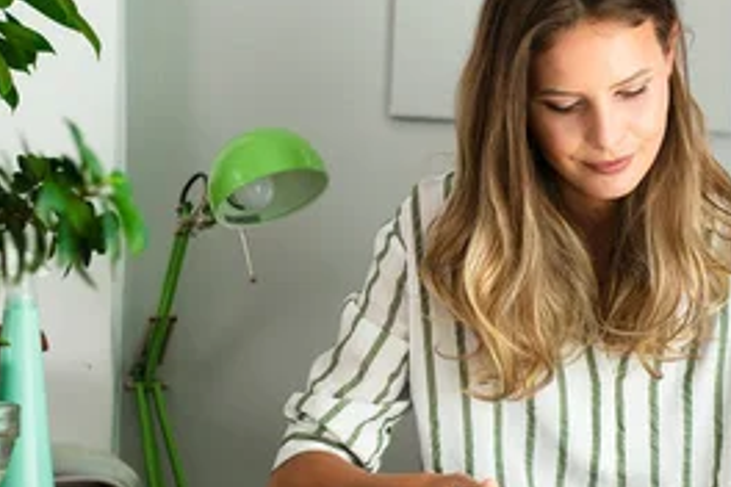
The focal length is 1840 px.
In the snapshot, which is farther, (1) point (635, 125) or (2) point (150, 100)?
(2) point (150, 100)

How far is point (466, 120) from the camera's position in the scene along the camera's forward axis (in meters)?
1.97

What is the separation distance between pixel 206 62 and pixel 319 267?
32cm

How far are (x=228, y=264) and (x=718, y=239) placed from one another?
747 mm

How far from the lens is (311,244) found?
8.18 ft

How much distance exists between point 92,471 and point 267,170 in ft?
1.36

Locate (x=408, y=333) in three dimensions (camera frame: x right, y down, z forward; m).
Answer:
(0.05, 0.10, 2.05)

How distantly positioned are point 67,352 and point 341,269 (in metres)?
0.41

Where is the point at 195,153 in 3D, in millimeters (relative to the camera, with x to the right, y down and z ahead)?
(-230, -122, 2494)

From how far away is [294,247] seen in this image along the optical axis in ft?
8.17

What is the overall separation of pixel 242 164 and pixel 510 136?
12.9 inches

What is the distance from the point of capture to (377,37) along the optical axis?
98.3 inches

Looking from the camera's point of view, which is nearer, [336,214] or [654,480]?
[654,480]

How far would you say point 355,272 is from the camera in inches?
98.3

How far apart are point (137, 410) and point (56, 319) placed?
0.66ft

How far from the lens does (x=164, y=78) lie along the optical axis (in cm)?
249

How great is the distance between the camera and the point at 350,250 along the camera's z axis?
250 cm

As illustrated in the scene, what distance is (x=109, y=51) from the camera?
7.60 ft

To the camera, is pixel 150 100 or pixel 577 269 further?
pixel 150 100

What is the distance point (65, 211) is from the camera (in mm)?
1227

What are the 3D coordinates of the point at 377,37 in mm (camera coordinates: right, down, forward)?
(17, -280, 2498)
